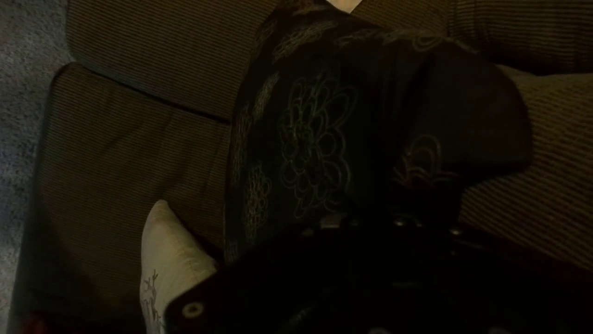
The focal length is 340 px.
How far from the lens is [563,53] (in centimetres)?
40.3

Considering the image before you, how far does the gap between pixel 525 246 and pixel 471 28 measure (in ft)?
1.17

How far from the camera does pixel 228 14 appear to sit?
0.54 meters

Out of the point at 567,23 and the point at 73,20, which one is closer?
the point at 567,23

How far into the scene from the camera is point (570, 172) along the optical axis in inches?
10.65

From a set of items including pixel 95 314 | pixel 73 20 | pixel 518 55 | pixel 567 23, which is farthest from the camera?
pixel 95 314

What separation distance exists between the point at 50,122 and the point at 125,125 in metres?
0.13

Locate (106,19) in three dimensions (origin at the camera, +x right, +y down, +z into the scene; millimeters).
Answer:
(-310, -242, 548)

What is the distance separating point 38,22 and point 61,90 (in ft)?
2.02

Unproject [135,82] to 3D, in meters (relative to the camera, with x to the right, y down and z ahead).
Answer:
(-0.278, -0.149, 0.582)

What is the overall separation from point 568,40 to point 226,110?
47.9 centimetres

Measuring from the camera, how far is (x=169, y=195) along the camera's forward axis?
25.24 inches

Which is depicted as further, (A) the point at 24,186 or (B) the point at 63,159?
(A) the point at 24,186

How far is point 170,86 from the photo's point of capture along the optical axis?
579mm

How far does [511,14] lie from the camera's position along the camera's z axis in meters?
0.45

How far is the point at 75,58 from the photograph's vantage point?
581mm

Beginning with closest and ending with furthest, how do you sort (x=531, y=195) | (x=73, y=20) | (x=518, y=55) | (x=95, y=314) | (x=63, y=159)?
1. (x=531, y=195)
2. (x=518, y=55)
3. (x=73, y=20)
4. (x=63, y=159)
5. (x=95, y=314)

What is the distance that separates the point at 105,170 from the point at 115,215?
0.284 ft

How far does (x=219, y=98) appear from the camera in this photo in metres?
0.58

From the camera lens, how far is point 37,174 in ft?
2.07

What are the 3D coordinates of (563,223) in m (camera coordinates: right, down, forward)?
(0.210, 0.043, 0.270)

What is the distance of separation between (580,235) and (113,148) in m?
0.66

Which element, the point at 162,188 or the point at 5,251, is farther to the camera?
the point at 5,251
